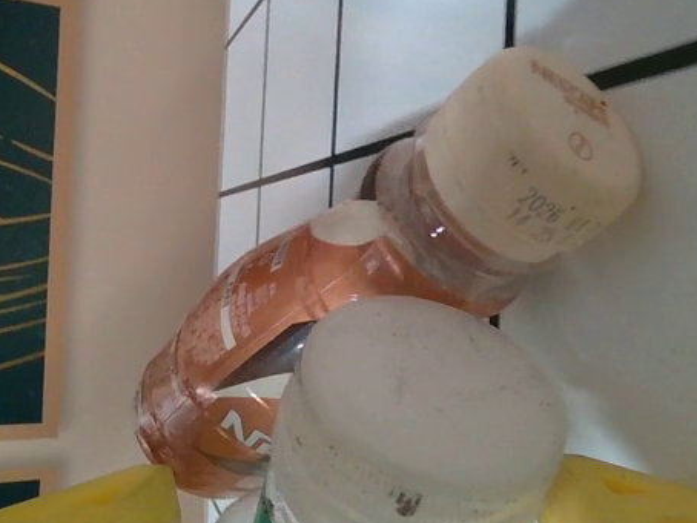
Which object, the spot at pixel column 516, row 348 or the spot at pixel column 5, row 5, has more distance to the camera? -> the spot at pixel column 5, row 5
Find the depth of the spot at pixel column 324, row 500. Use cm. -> 7.6 centimetres
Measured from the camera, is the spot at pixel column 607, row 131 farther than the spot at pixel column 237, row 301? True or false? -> false
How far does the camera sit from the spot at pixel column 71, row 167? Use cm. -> 44.1 centimetres
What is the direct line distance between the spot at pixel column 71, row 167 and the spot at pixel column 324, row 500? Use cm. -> 42.8 centimetres
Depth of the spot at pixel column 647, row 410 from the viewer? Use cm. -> 9.6 centimetres
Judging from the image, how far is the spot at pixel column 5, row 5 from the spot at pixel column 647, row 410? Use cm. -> 48.3 centimetres
